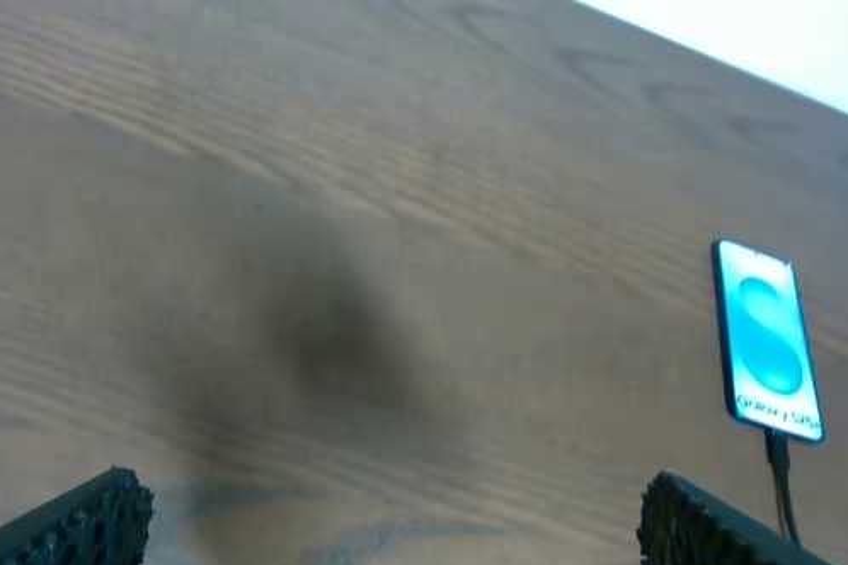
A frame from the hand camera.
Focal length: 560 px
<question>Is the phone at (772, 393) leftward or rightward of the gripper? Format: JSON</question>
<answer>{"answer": "right"}</answer>
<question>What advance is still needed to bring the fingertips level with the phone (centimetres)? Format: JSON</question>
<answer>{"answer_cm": 25.7}</answer>
